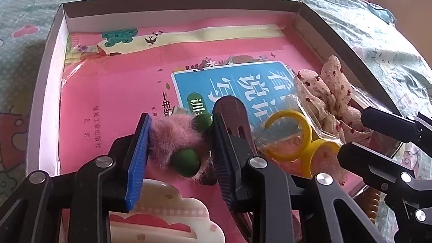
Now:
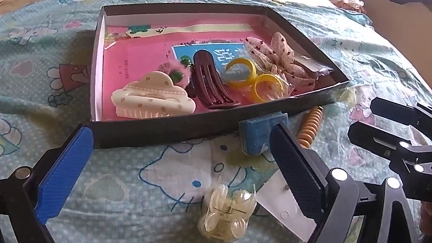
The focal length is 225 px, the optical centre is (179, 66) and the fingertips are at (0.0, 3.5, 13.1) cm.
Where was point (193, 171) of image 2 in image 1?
out of view
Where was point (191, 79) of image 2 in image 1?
[210, 153]
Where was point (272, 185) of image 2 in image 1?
out of view
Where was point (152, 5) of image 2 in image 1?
out of view
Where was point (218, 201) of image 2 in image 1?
out of view
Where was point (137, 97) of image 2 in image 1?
[116, 230]
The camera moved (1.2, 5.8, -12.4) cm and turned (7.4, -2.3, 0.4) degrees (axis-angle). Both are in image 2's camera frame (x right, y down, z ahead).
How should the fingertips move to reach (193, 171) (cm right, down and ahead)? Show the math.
Same point in image 1: out of view, so can't triangulate
Estimated depth ≈ 16.8 cm
Right of the camera ≈ 1.1 cm
Down from the camera ≈ 8.5 cm
From the fingertips = (right, down, depth) - fingertips = (1.1, 8.5, 16.8) - (0.0, 3.5, 13.1) = (1.1, 5.0, 3.7) cm
Between the fingers? no
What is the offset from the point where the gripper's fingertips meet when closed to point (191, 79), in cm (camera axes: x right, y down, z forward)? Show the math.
Same point in image 1: (210, 153)
Lens distortion: small
Corrected for the turn = (210, 153) rotated by (-7.4, 2.3, -0.4) degrees = (222, 189)
Disparity in y = 189 - 79 = 110 px
Pixels from centre = 189 - 66 = 123 px
Depth = (focal length * move down - pixels from centre * move ahead) / disparity = (225 * 5.8 - 123 * (-12.4)) / 110 = (1305 - (-1525.2)) / 110 = 2830.2 / 110 = 25.7 cm
Right of the camera = (x - centre x) * depth / focal length = (191 - 179) * 25.7 / 225 = 1.4 cm
Down from the camera = (y - centre y) * depth / focal length = (79 - 66) * 25.7 / 225 = 1.5 cm
From the fingertips = (right, down, depth) - fingertips = (1.4, 1.5, 25.7) - (0.0, 3.5, 13.1) = (1.4, -2.0, 12.6) cm
Between the fingers? no
